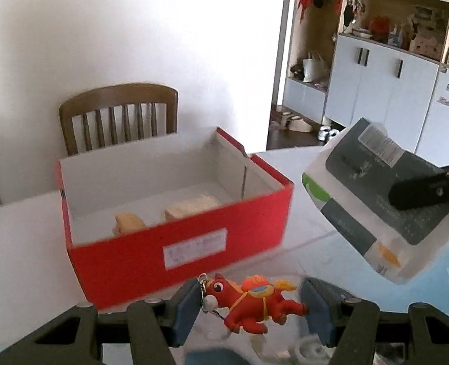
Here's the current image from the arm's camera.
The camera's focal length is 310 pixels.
What depth would a depth sensor at the camera report for the red toy horse located at (x=254, y=304)?
13.8 cm

the open red box located at (x=181, y=246) further from lens than the spot at pixel (x=185, y=297)
yep

Which has the lower depth value, the spot at pixel (x=404, y=99) or the spot at pixel (x=99, y=138)?
the spot at pixel (x=99, y=138)

The red toy horse located at (x=254, y=304) and the open red box located at (x=181, y=246): distance?
21.2 cm

What's the distance from my viewpoint to the spot at pixel (x=53, y=156)?
109.0 cm

Which has the lower depth value, the spot at pixel (x=46, y=290) or the spot at pixel (x=356, y=199)?
the spot at pixel (x=356, y=199)

